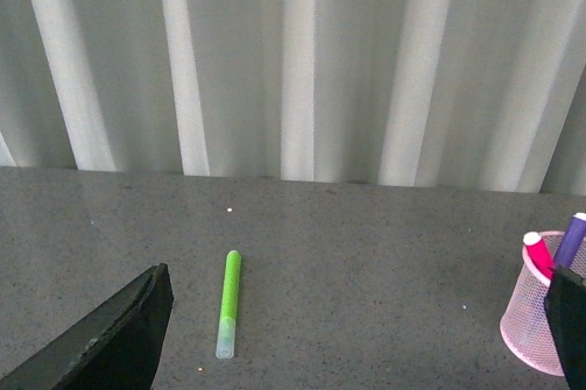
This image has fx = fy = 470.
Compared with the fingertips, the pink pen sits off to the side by 0.188 meters right.
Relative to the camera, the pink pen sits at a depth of 0.404 meters.
